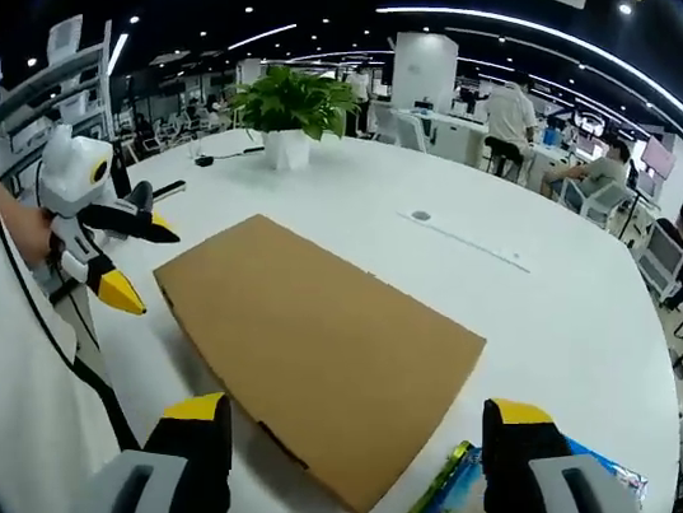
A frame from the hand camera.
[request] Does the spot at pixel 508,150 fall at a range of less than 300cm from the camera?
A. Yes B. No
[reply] A
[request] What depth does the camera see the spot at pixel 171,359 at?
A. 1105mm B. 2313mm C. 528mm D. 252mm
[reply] D
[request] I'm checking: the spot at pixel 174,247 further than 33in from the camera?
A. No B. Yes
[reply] A
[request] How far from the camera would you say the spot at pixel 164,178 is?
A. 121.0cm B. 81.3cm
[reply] B
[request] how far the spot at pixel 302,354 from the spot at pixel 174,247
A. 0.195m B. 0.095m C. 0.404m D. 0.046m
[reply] C
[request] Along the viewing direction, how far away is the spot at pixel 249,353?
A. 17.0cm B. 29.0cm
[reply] A
